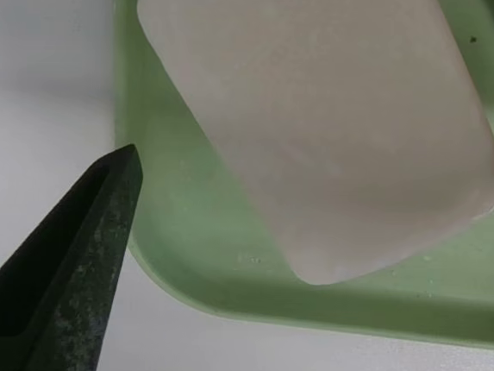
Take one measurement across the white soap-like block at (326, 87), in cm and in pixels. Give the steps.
Real span ≈ 5.8 cm
Opposite edges: (217, 152), (445, 17)
Span in pixels = sqrt((445 - 217)^2 + (152 - 17)^2) = 265 px
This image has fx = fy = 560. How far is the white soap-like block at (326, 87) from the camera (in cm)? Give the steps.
Distance = focal length * real span / span in pixels = 560 * 5.8 / 265 = 12.3 cm
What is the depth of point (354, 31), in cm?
11.8
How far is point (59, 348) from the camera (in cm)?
8.1
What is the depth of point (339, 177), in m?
0.130
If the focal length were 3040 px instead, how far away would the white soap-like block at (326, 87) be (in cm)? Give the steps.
Distance = focal length * real span / span in pixels = 3040 * 5.8 / 265 = 66.5 cm
